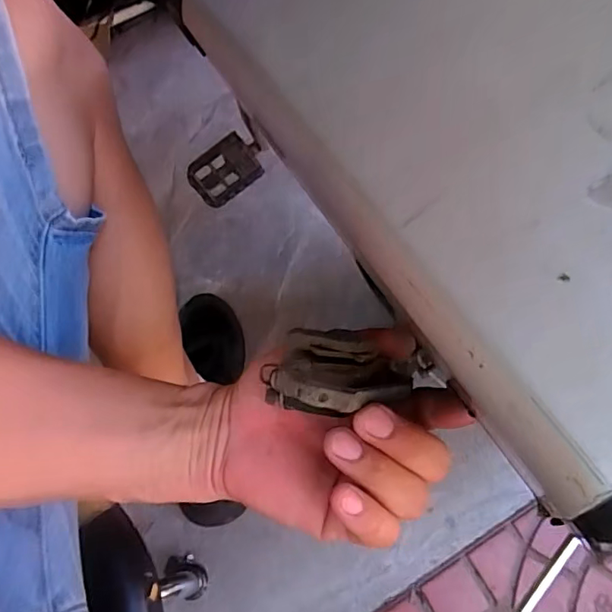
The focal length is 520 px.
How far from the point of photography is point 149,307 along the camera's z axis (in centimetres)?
43.5

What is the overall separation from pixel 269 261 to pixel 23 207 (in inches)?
18.07

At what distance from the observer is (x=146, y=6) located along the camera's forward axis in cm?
103.8

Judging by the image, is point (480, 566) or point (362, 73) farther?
point (480, 566)

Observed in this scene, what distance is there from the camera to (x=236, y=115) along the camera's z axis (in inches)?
34.49

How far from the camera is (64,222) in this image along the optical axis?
1.094 feet

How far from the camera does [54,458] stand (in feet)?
0.90

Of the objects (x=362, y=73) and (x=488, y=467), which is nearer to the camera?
(x=362, y=73)

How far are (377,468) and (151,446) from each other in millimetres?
126

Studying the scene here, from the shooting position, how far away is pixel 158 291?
17.18 inches

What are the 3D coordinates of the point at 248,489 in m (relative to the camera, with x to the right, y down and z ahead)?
(-0.032, 0.102, 0.288)

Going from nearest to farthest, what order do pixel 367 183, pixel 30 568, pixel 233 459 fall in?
pixel 367 183
pixel 233 459
pixel 30 568

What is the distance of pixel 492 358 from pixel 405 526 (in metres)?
0.50

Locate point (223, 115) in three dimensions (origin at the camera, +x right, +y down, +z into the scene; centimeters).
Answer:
(-14.3, -33.0, 89.5)

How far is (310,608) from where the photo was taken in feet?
1.84

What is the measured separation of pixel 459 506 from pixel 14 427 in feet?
1.60

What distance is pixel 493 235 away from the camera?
0.16 m

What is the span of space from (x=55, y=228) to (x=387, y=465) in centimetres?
25.2

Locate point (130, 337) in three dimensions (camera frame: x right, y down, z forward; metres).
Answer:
(-0.148, 0.027, 0.435)

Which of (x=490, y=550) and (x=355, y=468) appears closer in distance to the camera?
(x=355, y=468)

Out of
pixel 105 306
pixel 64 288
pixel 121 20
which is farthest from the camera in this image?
pixel 121 20

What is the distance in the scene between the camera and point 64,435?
276mm

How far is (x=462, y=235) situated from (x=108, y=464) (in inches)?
8.85
